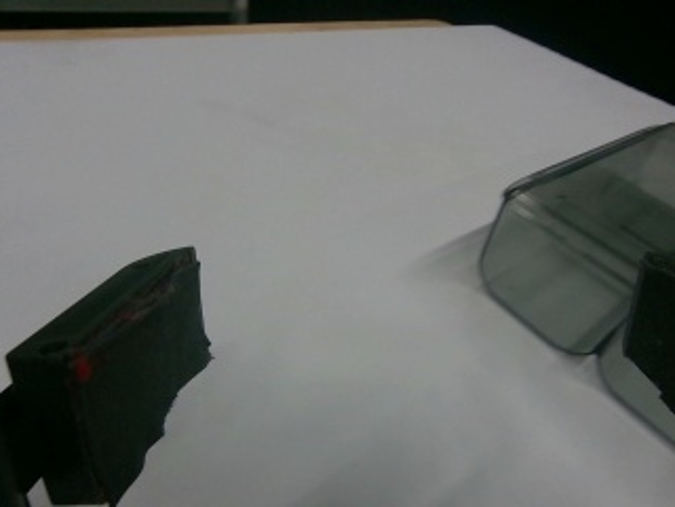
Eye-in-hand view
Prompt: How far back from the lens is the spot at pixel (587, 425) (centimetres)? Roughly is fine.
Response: 16 centimetres

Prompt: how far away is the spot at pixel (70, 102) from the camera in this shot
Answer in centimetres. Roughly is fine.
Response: 28 centimetres

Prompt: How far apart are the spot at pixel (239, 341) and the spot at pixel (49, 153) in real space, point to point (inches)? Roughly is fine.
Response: 6 inches

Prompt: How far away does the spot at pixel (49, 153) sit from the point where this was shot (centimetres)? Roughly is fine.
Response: 24 centimetres

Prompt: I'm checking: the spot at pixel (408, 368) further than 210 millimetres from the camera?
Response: No

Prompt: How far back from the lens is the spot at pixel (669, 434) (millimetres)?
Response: 155 millimetres

